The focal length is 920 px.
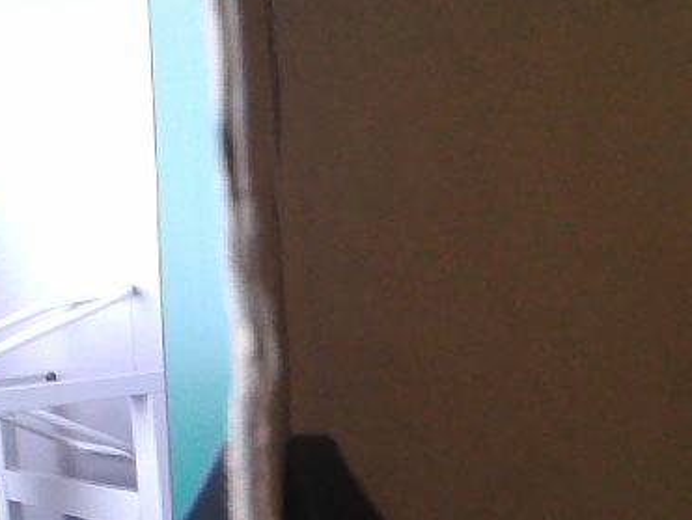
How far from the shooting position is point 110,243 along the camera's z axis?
7.040ft

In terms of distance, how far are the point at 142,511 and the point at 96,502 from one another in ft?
0.842

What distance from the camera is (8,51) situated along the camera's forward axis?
2.645 metres

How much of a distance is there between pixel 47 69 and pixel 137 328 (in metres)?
0.853

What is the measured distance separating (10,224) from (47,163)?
32.2 centimetres

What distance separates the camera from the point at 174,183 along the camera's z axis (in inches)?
21.65

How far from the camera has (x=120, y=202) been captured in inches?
82.73

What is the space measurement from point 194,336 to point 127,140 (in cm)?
162.3

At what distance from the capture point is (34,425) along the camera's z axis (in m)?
2.244

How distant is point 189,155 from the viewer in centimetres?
53.6

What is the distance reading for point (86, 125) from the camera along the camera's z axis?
224.1cm

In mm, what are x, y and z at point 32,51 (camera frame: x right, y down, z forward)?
(-870, -582, 2511)

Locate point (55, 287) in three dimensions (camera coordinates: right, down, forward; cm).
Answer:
(-76.8, 7.4, 238.4)

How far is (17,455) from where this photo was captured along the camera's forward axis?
237.9 cm

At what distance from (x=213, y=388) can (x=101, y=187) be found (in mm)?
1750

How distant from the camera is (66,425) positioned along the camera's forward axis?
2031 millimetres

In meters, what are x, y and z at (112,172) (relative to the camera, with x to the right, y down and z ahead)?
(-0.549, -0.207, 2.136)

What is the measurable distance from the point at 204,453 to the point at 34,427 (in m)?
1.845
